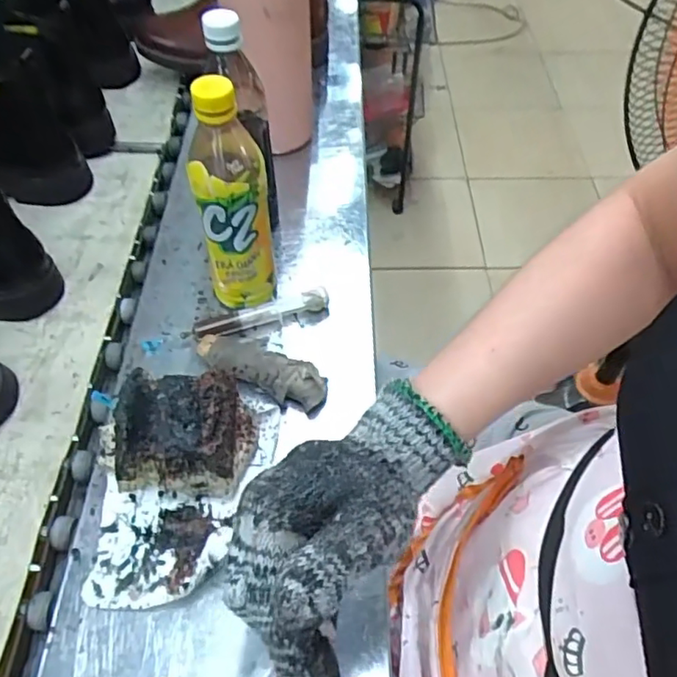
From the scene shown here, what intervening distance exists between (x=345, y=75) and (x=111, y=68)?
342 mm

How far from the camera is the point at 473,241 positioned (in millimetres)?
1631

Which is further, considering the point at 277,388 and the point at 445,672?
the point at 277,388

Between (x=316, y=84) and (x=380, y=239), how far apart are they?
0.811 meters

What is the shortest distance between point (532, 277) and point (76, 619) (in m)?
0.373

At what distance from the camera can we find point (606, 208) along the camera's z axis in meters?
0.326

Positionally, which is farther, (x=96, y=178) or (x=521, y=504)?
(x=96, y=178)

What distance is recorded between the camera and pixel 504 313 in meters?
0.324

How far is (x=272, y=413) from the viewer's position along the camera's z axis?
0.488m

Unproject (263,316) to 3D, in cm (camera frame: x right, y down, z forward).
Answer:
(-7.0, -2.1, 54.1)

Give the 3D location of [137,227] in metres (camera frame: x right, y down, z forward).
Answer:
(-0.234, -0.129, 0.675)

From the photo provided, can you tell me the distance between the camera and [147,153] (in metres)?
0.764

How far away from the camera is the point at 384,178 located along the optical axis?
1.664m

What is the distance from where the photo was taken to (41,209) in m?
0.684

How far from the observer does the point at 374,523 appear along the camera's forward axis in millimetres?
259

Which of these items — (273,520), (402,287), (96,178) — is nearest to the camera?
(273,520)

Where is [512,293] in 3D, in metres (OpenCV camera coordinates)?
(0.099, -0.026, 0.330)

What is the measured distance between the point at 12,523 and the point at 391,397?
34.3cm

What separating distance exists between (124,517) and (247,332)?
19.2cm

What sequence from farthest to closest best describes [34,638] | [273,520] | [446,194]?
1. [446,194]
2. [34,638]
3. [273,520]

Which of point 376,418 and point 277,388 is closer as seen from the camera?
point 376,418

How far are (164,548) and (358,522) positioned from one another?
0.226 m

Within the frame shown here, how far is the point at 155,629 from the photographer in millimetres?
392
